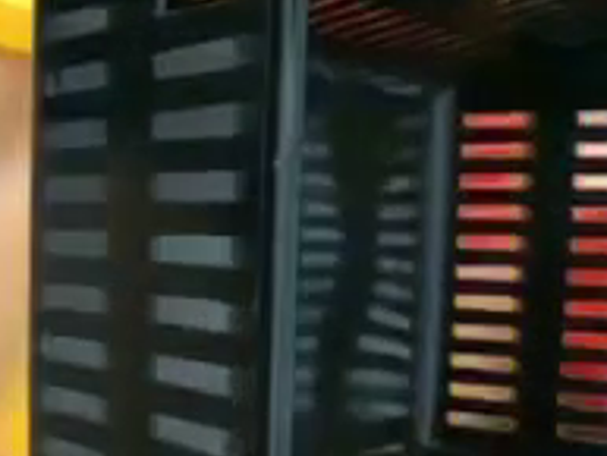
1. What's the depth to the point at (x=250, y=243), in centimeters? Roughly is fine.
about 12 centimeters
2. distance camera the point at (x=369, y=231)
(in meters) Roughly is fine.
about 0.22 meters
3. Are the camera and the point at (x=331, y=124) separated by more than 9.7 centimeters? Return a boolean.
true
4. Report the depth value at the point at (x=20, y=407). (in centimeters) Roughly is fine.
about 32 centimeters
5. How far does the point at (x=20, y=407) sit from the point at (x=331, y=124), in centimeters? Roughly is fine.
about 17 centimeters
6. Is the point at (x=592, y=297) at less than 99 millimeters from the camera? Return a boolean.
false
